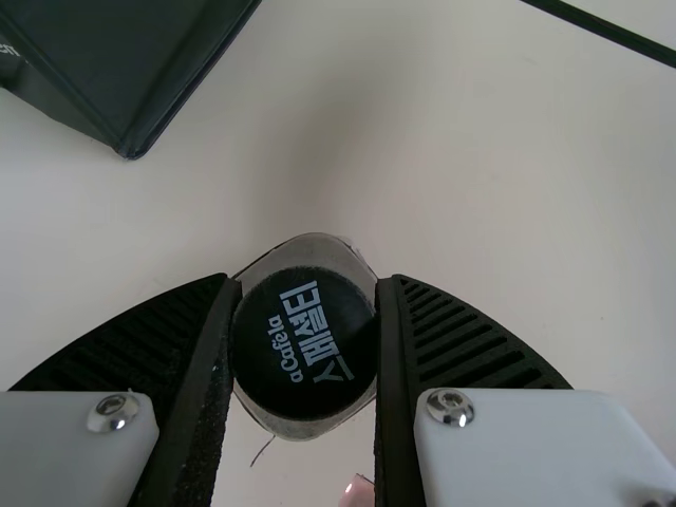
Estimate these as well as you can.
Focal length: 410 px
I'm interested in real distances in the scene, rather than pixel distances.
A straight line from pixel column 109, row 157 to pixel column 208, row 224 would be 88 mm long.
The depth of pixel column 539, row 98 is 312 mm.
Measured point to point, pixel column 126, row 64 and pixel column 202, row 286 are 201 mm apart.
